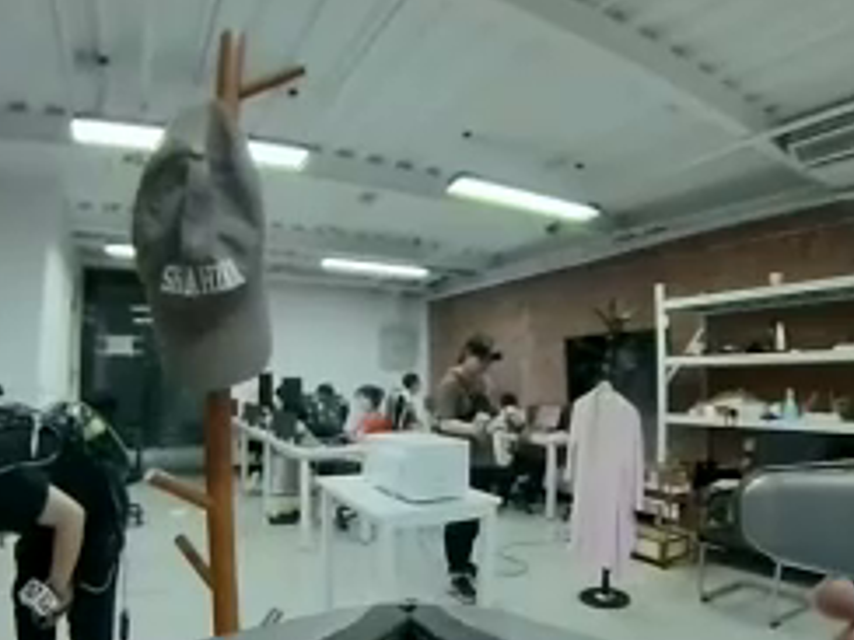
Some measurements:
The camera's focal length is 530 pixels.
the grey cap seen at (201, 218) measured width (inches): 4.7
